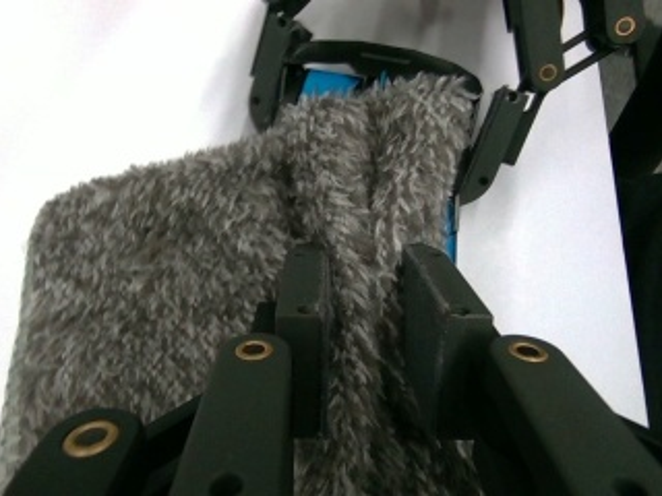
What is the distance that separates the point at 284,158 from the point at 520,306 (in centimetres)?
9.5

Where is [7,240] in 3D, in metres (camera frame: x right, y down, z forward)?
(-0.114, -0.003, 0.154)

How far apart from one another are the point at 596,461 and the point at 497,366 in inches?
0.75

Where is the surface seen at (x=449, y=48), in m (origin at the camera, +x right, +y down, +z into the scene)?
(0.054, -0.092, 0.206)

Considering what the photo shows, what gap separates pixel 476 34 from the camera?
212mm

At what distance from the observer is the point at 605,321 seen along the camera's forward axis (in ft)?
0.503

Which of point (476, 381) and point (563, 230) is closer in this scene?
point (476, 381)

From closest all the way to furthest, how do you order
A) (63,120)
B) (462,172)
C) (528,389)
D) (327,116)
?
(528,389) < (327,116) < (462,172) < (63,120)

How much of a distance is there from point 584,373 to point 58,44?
0.247m

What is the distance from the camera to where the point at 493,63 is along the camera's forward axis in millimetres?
204

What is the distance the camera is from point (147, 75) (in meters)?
0.191

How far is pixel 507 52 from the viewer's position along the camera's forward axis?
8.16 inches

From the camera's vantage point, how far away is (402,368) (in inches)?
3.68

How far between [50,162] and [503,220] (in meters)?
0.174

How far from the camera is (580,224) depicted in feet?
0.556

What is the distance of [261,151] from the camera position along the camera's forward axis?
0.123 m

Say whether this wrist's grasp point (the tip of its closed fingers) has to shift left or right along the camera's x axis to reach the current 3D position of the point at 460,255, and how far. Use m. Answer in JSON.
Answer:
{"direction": "right", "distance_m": 0.039}

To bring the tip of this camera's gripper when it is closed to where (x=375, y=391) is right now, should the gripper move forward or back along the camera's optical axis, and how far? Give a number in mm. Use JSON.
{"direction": "back", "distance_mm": 23}

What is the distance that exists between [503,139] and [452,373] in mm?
96

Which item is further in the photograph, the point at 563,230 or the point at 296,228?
the point at 563,230

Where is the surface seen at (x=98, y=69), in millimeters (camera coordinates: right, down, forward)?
(-101, -77, 191)

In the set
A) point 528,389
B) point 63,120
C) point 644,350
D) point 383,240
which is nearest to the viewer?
point 528,389

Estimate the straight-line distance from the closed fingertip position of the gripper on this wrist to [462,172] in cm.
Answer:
6.2

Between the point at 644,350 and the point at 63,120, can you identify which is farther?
the point at 644,350

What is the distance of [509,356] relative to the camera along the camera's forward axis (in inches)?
2.69

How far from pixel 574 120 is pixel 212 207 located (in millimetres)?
160

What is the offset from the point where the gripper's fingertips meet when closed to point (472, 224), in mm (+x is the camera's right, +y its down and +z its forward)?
(45, -16, 53)
